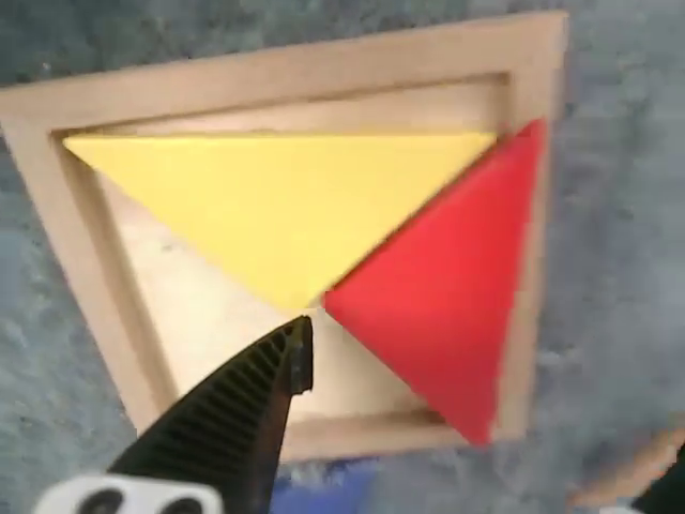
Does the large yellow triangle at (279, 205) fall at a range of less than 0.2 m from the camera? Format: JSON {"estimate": true}
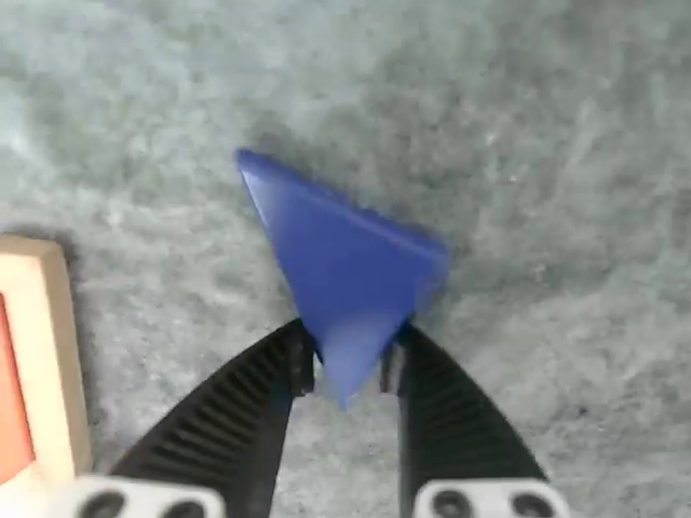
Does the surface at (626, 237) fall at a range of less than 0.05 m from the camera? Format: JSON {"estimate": false}
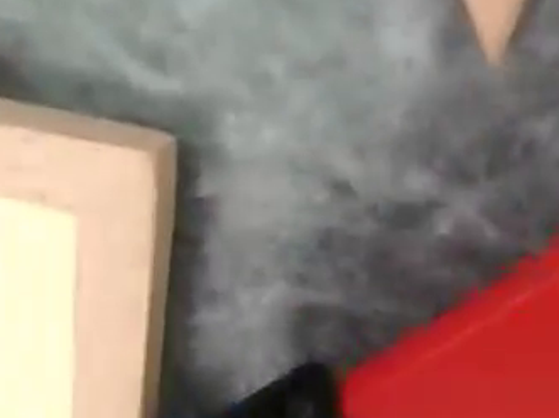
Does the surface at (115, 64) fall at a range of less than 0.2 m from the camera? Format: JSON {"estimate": true}
